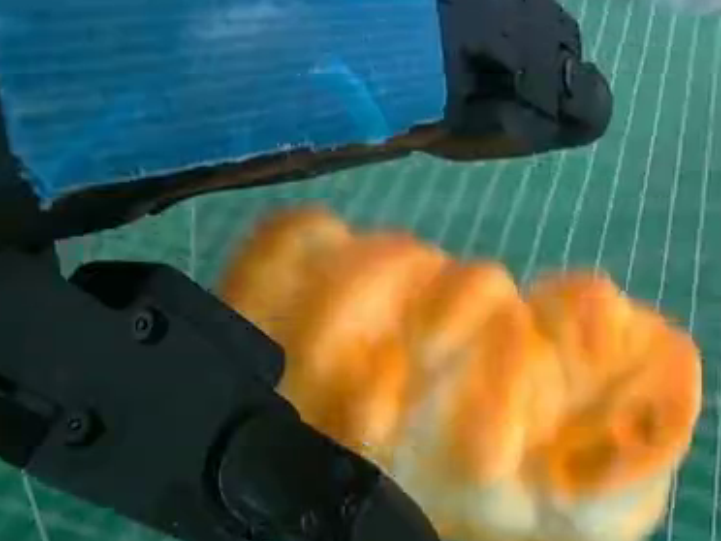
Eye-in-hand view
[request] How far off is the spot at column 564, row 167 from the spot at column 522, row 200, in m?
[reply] 0.022 metres.
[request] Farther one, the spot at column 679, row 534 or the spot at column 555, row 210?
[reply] The spot at column 555, row 210.
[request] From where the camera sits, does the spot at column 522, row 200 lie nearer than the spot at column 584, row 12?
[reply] Yes.
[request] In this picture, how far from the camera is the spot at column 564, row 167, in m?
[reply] 0.242 metres.
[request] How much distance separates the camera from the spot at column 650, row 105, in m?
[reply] 0.261 metres.
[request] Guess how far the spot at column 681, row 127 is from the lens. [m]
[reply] 0.253 metres.
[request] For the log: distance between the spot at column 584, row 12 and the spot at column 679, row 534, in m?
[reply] 0.219 metres.
